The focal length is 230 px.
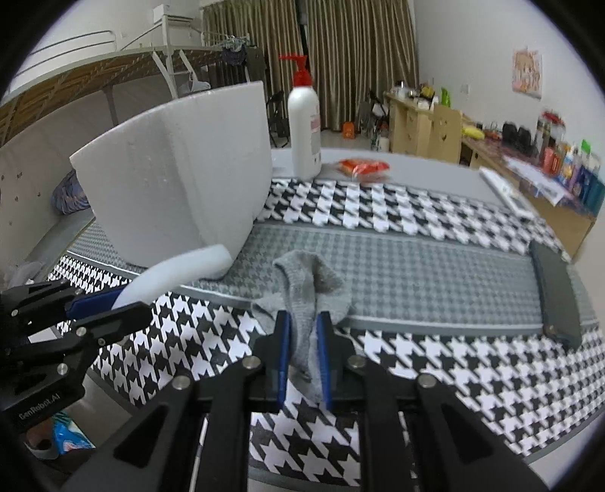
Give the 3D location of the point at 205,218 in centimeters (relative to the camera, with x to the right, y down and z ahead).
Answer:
(-7.5, -3.1, 16.6)

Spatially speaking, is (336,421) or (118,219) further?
(118,219)

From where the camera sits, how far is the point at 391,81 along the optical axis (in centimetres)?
252.4

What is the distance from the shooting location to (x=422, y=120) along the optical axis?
1282 mm

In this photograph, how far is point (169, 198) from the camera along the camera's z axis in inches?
5.67

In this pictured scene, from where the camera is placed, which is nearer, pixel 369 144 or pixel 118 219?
pixel 118 219

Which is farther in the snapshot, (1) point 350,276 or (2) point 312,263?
(1) point 350,276

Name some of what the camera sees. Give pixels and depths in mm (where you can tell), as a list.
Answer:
- dark phone (556,295)
- white pump bottle (304,125): 284 mm
- table (416,265): 206 mm
- grey sock (306,288): 134 mm

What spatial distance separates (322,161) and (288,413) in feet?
1.287

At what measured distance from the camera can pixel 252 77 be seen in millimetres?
2547

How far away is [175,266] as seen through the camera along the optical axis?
0.130m

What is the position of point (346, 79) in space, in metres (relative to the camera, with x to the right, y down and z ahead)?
(0.641, -2.665, 2.657)

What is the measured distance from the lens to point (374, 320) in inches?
6.69

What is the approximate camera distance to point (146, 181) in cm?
13.6

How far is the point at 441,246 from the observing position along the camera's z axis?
0.224 meters

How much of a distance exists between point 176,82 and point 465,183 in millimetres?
2201

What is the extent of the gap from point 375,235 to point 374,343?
0.416 feet

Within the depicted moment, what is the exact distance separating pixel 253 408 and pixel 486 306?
0.211 meters
